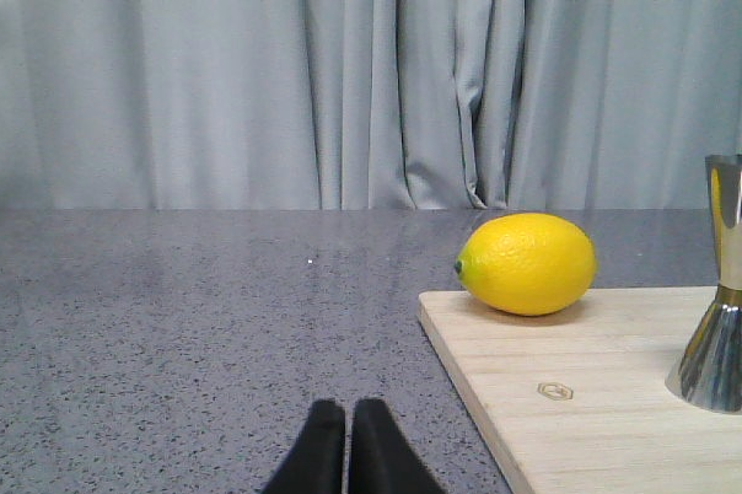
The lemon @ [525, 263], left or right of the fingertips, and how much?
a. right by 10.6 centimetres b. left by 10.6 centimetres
a.
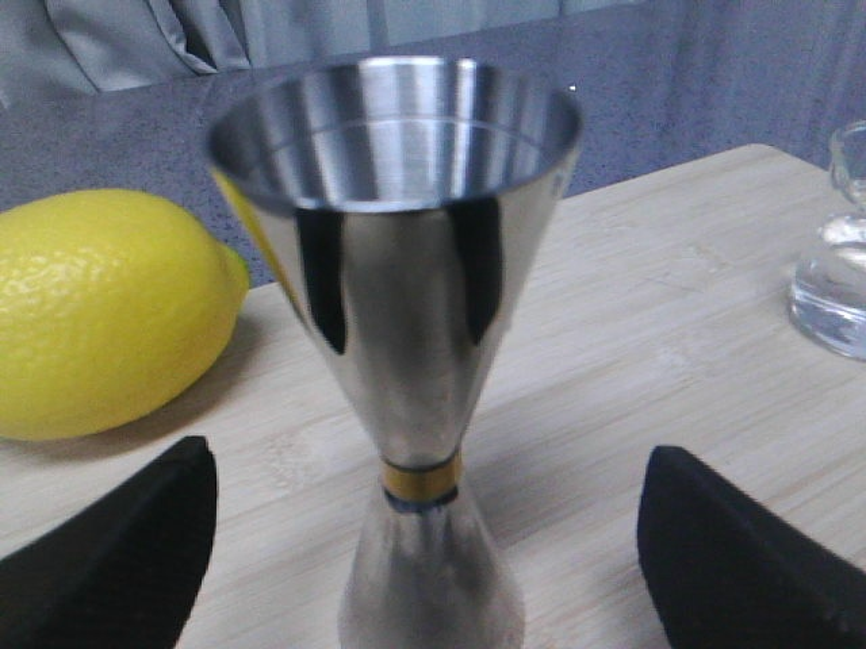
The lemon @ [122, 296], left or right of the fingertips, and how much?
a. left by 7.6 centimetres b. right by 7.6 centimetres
a.
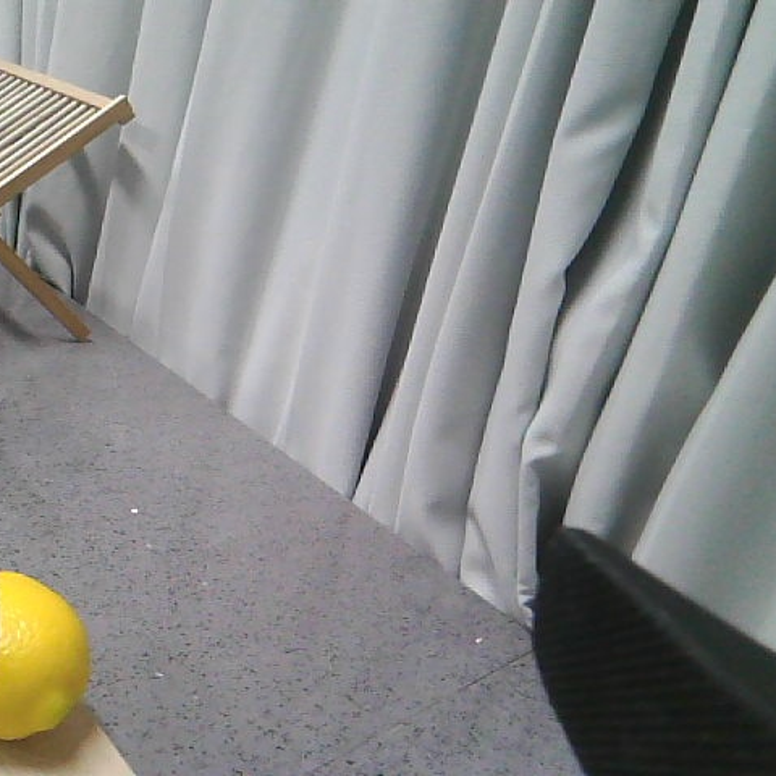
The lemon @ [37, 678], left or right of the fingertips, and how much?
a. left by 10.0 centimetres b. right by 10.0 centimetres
a.
